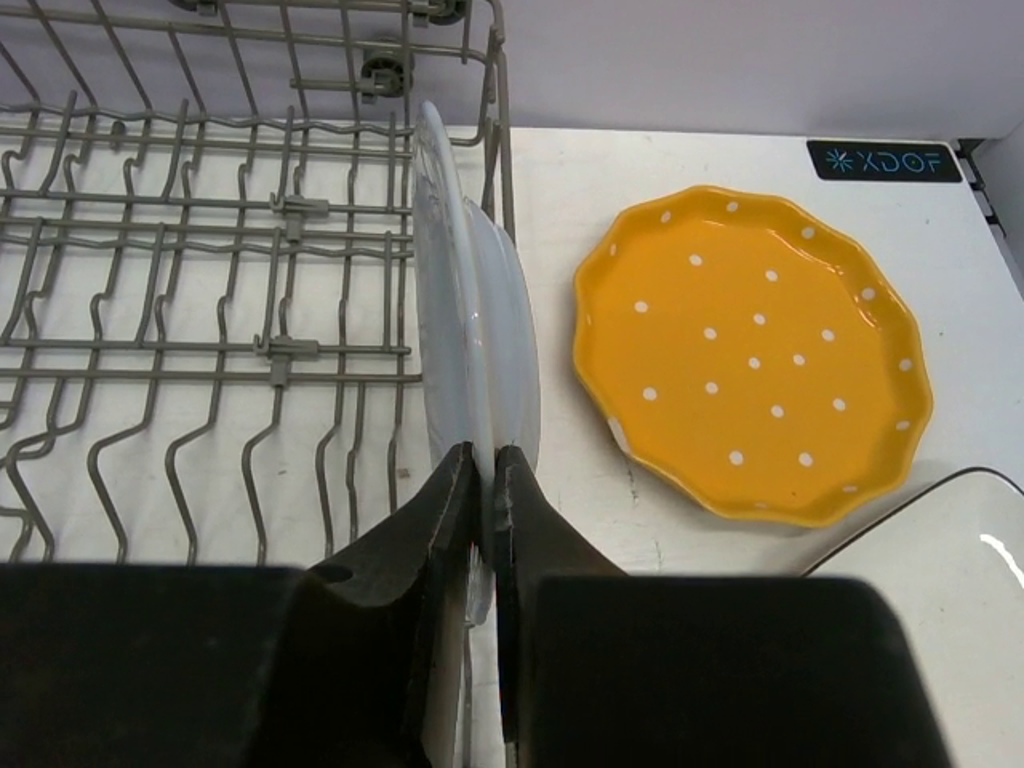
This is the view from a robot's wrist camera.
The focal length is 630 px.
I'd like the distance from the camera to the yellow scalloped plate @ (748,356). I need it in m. 0.338 meters.
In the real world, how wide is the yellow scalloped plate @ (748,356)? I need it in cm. 19.2 centimeters.
